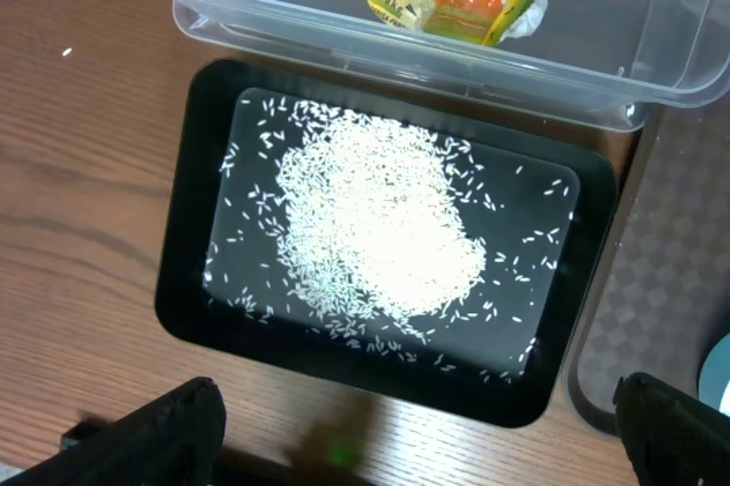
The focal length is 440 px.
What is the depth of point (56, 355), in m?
0.35
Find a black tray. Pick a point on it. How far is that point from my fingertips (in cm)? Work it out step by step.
Where the fingertips would meet: at (410, 398), depth ≈ 9.5 cm
Black tray: at (503, 402), depth ≈ 31.3 cm
Ahead = object depth - fingertip depth = 31.3 - 9.5 = 21.8 cm
Right of the fingertips ≈ 6.4 cm
Down from the fingertips ≈ 8.0 cm
Total distance = √(ahead² + right² + down²) = √(21.8² + 6.4² + 8.0²) = 24.1 cm
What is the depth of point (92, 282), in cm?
33.6
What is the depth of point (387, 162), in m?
0.30
